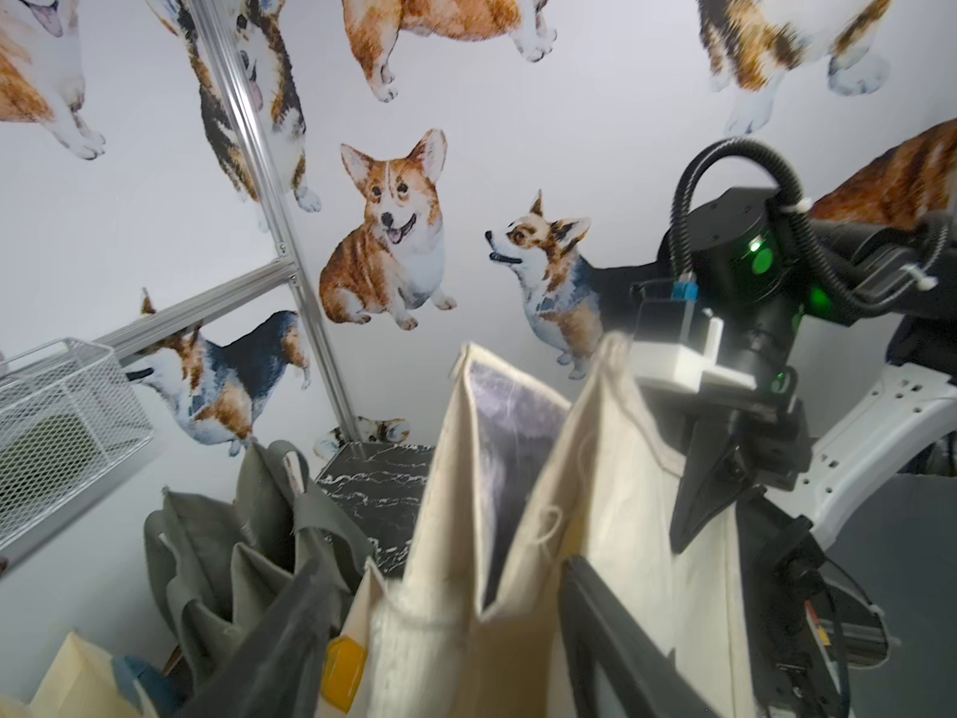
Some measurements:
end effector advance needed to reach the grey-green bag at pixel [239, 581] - 14.8 cm.
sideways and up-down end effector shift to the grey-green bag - Left 16.8 cm, down 21.4 cm.
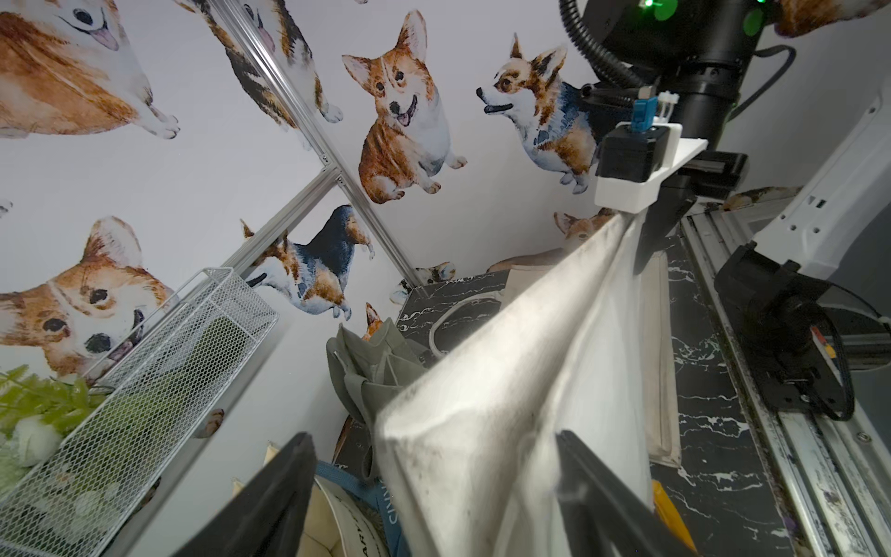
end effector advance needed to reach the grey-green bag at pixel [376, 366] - 30.6 cm.
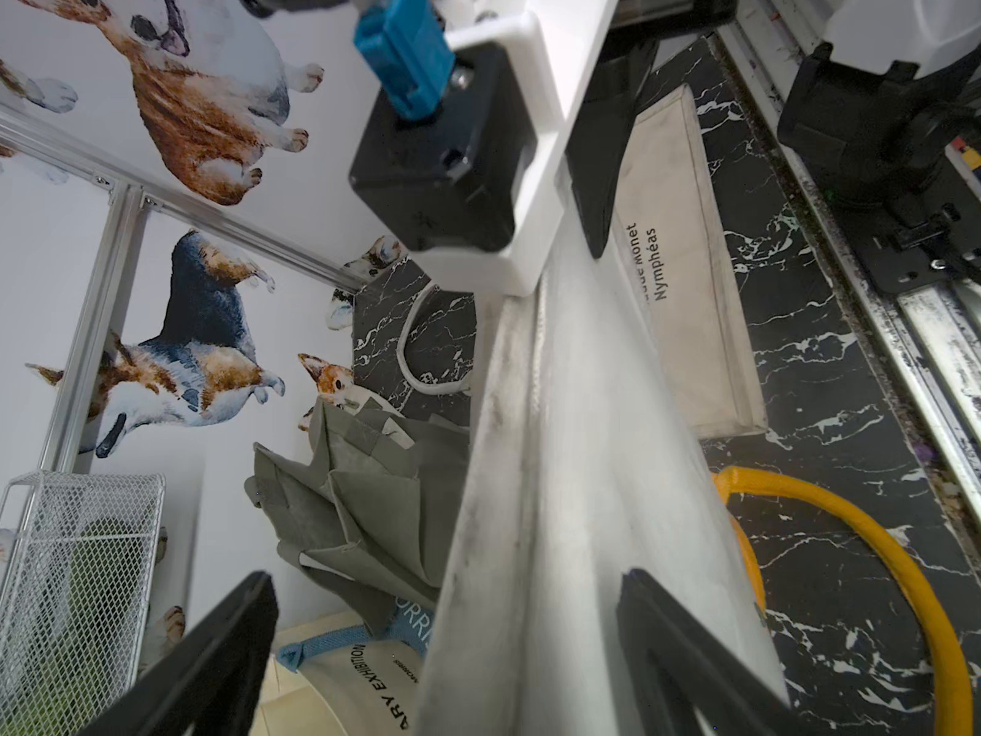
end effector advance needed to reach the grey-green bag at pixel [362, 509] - 21.8 cm.
